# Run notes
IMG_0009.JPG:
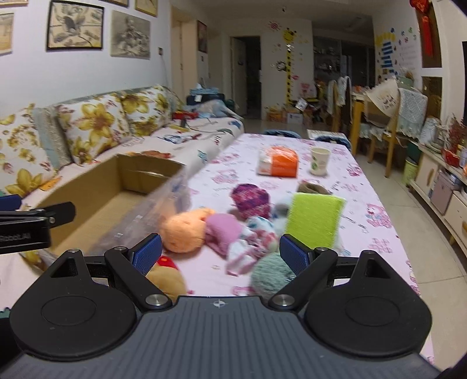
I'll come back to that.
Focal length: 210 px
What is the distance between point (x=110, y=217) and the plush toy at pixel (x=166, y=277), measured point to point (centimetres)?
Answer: 24.0
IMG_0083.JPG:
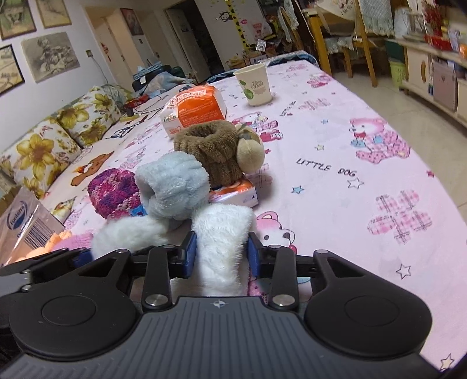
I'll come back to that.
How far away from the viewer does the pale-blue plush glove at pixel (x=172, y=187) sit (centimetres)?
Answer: 14.5
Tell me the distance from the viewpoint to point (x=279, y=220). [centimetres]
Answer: 17.1
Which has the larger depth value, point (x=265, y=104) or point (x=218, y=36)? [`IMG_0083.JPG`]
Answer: point (x=218, y=36)
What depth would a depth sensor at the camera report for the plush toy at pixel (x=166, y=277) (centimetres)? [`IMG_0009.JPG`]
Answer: 25.8
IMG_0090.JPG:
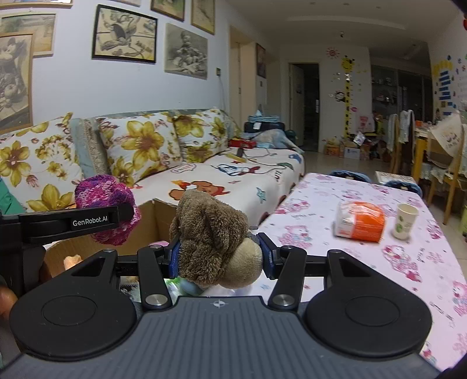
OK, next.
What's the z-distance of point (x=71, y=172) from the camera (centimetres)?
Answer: 75.3
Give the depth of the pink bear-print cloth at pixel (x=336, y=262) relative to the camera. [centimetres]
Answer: 7.4
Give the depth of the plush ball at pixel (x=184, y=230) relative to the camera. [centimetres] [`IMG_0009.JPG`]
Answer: 34.8
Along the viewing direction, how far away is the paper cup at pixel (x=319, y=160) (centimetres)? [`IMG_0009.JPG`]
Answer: 61.1
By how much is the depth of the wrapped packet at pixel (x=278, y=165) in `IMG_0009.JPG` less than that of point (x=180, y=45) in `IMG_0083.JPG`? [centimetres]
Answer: 295.2
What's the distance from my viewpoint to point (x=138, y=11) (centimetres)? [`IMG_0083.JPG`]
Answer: 253.8
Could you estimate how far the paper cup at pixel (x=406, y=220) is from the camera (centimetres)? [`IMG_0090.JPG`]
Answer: 37.2
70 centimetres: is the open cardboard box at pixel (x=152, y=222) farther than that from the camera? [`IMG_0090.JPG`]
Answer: Nope.
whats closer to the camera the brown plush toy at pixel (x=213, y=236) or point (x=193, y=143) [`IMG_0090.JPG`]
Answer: brown plush toy at pixel (x=213, y=236)
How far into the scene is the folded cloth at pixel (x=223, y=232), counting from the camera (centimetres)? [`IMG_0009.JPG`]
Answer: 35.4
